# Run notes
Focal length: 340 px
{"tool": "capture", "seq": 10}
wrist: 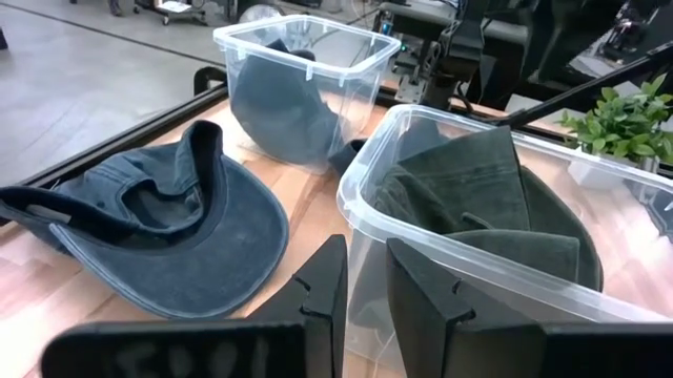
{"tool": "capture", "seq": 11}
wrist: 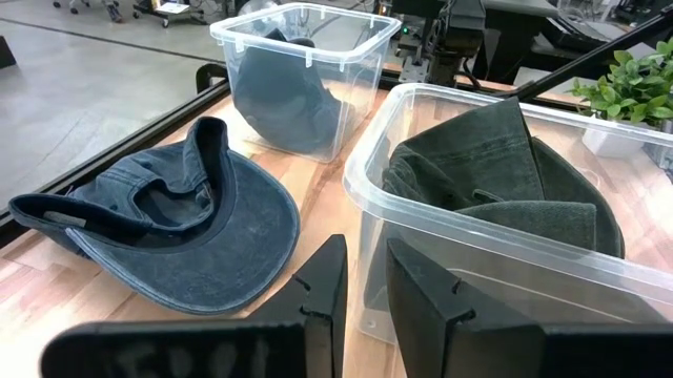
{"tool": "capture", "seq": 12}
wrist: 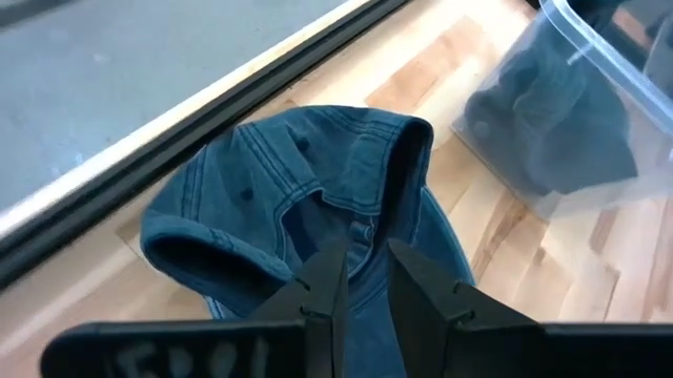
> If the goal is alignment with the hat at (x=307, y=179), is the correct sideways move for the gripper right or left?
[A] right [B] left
[B]
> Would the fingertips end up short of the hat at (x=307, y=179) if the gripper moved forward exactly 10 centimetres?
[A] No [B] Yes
[B]
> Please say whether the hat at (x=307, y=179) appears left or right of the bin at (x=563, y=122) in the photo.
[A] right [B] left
[B]
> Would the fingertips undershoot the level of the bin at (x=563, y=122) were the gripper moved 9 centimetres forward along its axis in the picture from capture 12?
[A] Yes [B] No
[A]
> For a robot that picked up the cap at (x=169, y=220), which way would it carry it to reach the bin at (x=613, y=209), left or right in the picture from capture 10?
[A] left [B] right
[B]
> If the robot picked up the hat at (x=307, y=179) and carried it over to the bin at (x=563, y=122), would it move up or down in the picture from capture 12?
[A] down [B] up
[B]
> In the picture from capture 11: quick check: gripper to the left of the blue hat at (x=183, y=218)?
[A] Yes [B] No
[B]
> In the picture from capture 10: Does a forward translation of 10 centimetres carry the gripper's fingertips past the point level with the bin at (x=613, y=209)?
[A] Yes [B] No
[B]
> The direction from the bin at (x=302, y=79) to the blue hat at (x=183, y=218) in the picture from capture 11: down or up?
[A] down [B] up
[A]
